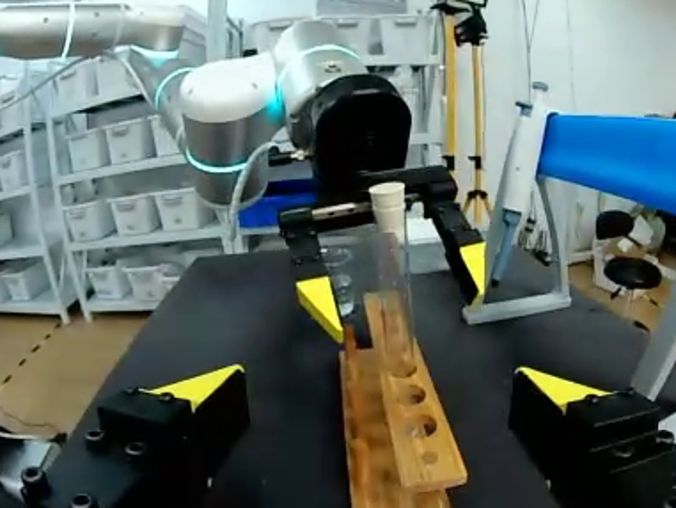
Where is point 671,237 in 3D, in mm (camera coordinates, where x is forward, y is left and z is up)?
(2246, -2813, 116)

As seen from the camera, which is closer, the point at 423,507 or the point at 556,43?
the point at 423,507

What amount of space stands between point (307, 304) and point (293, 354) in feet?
0.785

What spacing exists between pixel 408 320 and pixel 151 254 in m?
2.375

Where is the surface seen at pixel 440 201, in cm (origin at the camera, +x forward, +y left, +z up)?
(27.0, -7.6, 3.9)

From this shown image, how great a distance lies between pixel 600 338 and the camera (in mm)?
376

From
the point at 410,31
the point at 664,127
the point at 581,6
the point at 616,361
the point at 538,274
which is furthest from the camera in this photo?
the point at 581,6

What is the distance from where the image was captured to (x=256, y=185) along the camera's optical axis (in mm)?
443

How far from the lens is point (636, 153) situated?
0.208m

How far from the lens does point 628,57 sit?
2146 mm

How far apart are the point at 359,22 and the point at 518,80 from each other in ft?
4.325

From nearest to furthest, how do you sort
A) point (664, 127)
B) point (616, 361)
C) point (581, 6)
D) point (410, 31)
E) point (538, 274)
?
point (664, 127), point (616, 361), point (538, 274), point (410, 31), point (581, 6)

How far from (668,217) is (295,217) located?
11.403ft

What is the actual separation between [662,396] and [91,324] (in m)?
2.712

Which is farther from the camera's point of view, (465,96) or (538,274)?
(465,96)

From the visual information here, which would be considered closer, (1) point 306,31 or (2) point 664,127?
(2) point 664,127

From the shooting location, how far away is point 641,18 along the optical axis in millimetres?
2010

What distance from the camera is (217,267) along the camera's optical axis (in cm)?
76.3

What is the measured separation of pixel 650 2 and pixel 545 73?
1688 mm

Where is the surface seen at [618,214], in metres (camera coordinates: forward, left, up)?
(1.510, -1.416, 0.195)

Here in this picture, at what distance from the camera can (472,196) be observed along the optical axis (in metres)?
2.036

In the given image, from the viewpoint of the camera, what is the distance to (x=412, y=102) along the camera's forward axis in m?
1.727

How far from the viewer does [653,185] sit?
19.0 cm
